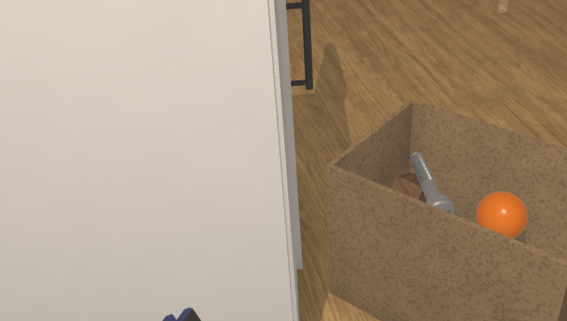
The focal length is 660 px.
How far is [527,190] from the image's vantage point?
0.867 meters

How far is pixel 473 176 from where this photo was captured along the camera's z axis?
91.5cm

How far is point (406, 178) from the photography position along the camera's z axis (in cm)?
89.6

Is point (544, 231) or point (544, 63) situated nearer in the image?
point (544, 231)

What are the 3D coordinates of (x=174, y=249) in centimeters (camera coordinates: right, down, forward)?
(-10.9, 8.9, 66.2)

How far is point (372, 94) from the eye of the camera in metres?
1.395

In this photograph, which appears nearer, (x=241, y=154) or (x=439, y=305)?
(x=241, y=154)

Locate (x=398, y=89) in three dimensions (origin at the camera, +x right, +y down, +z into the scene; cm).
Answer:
(24.4, -15.0, 140.4)

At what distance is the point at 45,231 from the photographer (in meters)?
0.645

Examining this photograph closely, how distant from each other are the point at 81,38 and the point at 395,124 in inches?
19.36

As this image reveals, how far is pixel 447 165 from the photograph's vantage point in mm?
936

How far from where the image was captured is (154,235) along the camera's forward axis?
0.651 meters

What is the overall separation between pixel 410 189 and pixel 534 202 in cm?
16.2

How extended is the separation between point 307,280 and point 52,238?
0.415 m

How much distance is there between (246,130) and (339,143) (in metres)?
0.679

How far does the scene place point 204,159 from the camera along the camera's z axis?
0.601m
